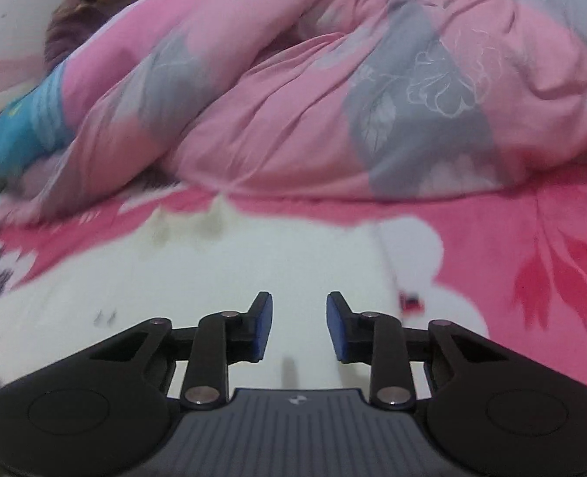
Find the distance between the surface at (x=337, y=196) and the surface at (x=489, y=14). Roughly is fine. 11 in.
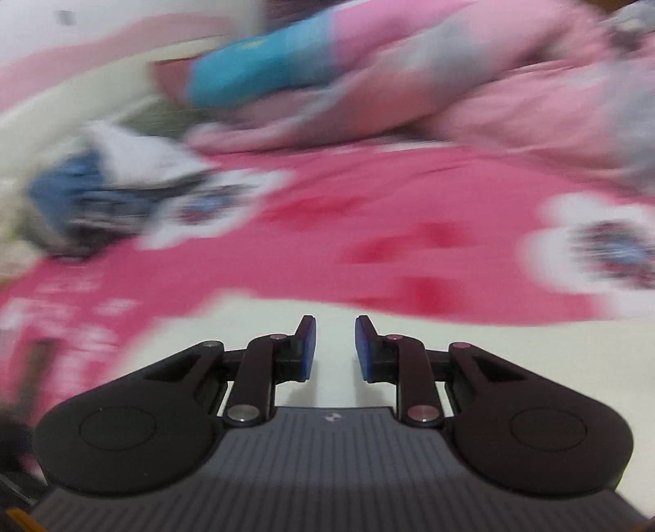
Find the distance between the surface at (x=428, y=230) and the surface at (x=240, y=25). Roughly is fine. 62 in.
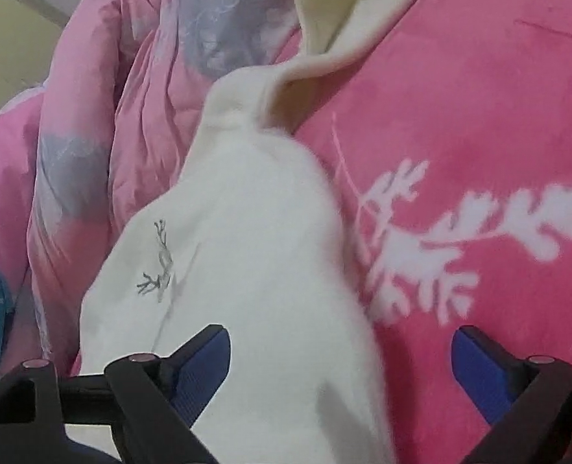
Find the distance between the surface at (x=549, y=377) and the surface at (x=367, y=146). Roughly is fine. 7 in.
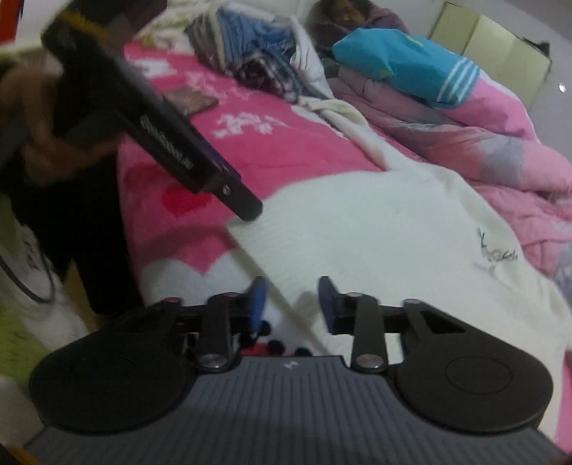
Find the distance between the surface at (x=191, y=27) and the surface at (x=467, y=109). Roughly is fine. 30 in.
